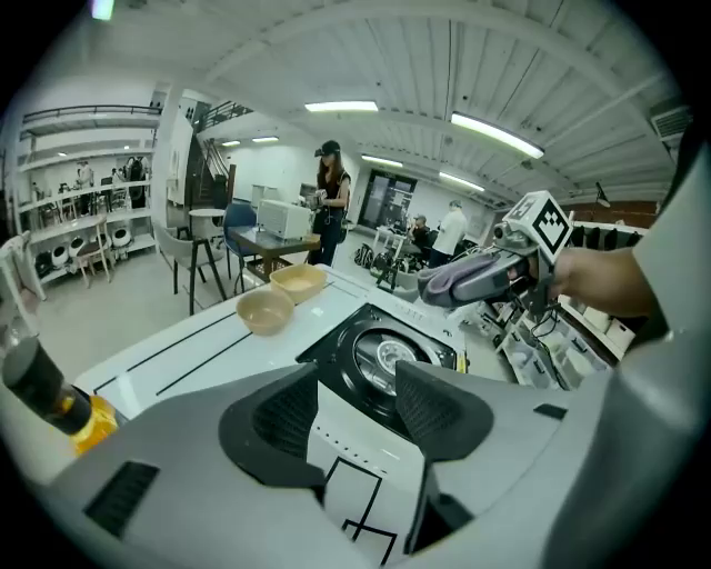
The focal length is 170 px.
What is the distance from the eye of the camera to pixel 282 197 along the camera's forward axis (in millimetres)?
4752

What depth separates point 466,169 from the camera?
3641mm

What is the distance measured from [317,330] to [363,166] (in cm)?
628.8

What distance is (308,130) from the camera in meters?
3.81

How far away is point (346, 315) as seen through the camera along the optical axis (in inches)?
12.46

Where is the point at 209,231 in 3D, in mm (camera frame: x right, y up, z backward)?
(-2629, 916, -2397)

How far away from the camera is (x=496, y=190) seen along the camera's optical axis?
11.750 ft

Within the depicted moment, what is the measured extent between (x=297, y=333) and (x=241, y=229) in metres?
1.42

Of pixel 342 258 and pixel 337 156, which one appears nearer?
pixel 337 156

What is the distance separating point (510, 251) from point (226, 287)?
2.17 metres

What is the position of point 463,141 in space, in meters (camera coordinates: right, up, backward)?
(2.136, 2.787, -2.390)

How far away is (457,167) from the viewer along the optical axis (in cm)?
374.7

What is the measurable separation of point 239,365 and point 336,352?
0.18 m

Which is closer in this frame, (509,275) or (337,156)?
(509,275)

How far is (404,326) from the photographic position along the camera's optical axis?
0.34 metres

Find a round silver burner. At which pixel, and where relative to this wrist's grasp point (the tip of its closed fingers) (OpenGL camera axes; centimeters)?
[389,357], offset (4.7, -6.8, -14.6)

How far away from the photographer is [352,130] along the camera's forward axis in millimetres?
3459

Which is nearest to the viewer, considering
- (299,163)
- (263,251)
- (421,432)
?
(421,432)
